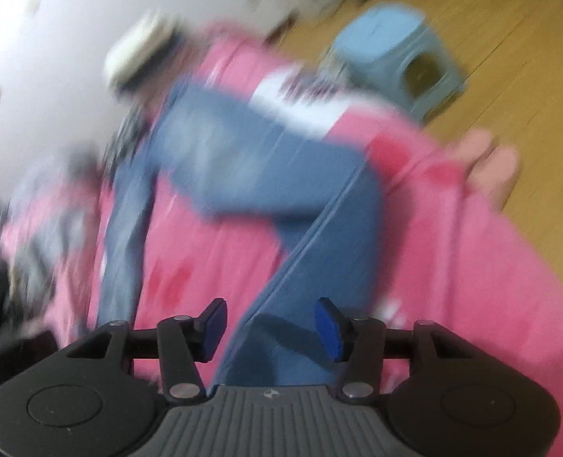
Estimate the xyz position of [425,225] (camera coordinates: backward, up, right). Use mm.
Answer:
(-180, 2, 96)

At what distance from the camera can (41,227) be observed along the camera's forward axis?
0.622 m

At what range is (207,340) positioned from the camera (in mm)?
83

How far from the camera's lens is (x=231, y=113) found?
1.262 ft

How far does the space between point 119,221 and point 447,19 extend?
1.286 metres

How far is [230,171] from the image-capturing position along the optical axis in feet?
1.110

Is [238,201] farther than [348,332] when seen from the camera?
Yes

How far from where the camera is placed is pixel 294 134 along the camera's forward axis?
0.957 ft

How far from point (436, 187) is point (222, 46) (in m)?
0.661

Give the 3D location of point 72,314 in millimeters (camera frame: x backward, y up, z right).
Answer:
(-507, -188, -454)

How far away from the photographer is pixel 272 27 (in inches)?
59.66

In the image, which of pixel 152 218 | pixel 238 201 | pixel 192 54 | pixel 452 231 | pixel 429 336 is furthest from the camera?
pixel 192 54

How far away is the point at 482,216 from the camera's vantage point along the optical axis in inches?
6.66

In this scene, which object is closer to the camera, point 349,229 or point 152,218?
point 349,229

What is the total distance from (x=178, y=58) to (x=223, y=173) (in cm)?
52.0

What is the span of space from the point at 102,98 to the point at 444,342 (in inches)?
73.88

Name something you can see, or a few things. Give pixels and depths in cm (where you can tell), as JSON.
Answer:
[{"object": "blue garment", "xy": [259, 177], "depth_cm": 29.9}, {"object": "light blue plastic stool", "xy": [398, 57], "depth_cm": 59.3}, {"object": "wooden floor", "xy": [513, 42]}]

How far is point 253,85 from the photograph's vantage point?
16.14 inches
